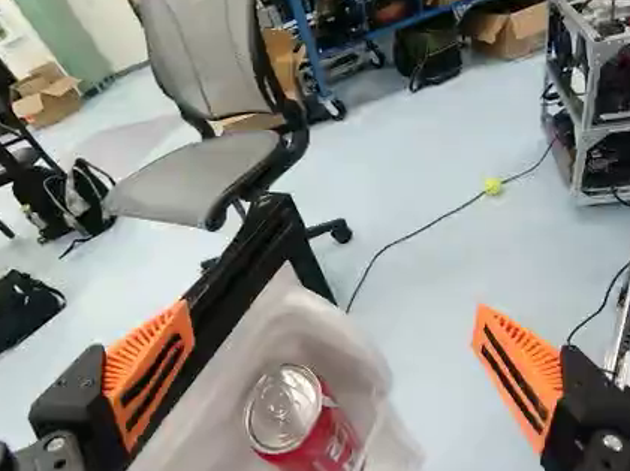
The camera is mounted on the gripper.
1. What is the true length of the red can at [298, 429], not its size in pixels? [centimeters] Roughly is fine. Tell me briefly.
The estimate for the length of the red can at [298, 429] is 9 cm.
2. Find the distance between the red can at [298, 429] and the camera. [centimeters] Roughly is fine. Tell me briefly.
The red can at [298, 429] has a depth from the camera of 21 cm.
